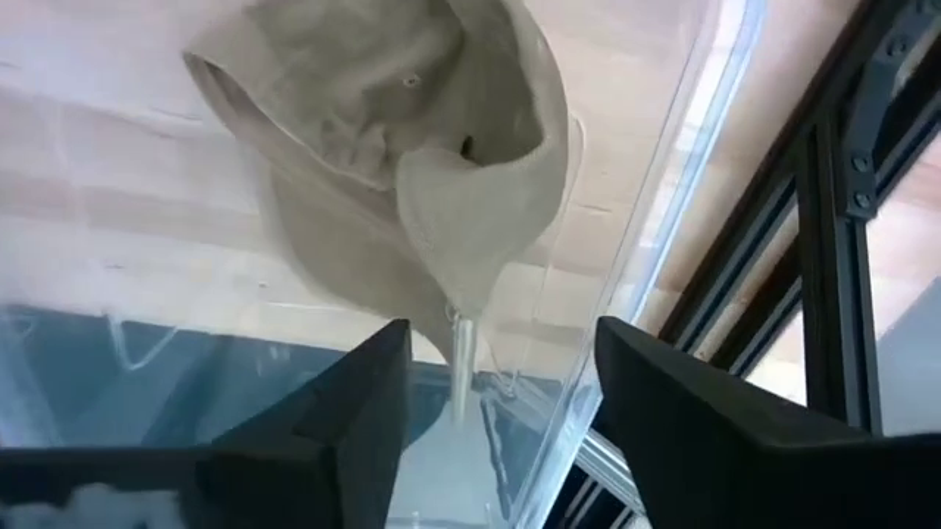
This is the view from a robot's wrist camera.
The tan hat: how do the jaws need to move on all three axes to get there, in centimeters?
left by 4.8 centimeters, then up by 5.0 centimeters, then forward by 15.3 centimeters
